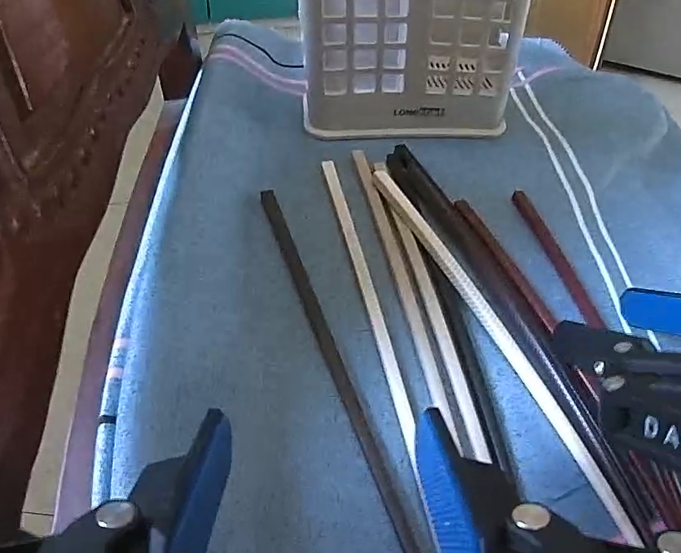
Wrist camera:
Find the blue cloth. Give the pixel, then the depth in centimetres. Not visible? Then just say 'unknown'.
=> (212, 278), 22.0 centimeters
Where in the image do you see the grey slotted utensil holder, and how far from the camera (in centimetres)? Not visible? Then just say 'unknown'.
=> (408, 25), 25.9 centimeters
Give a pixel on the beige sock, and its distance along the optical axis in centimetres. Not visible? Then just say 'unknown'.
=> unknown
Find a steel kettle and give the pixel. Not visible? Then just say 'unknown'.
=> unknown
